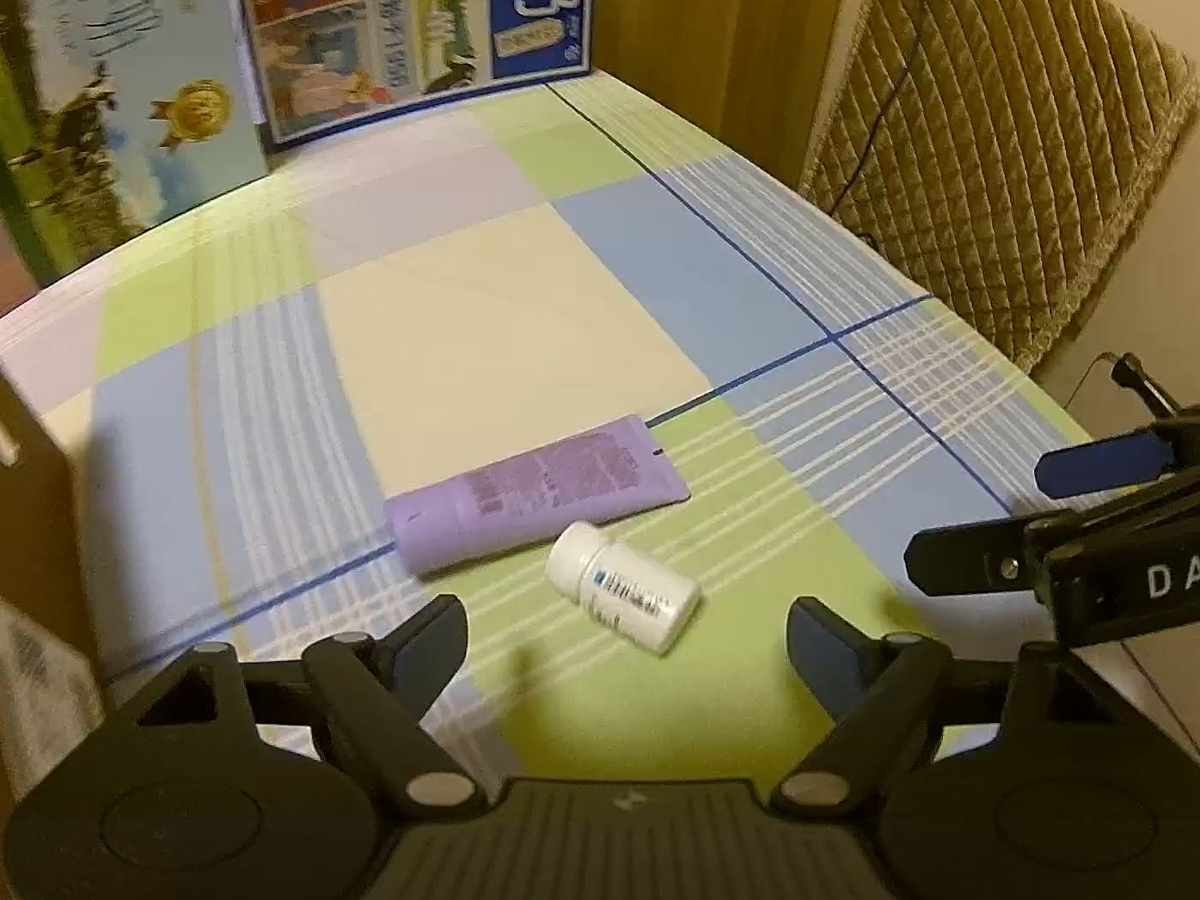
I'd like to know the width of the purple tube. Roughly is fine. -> 0.03 metres
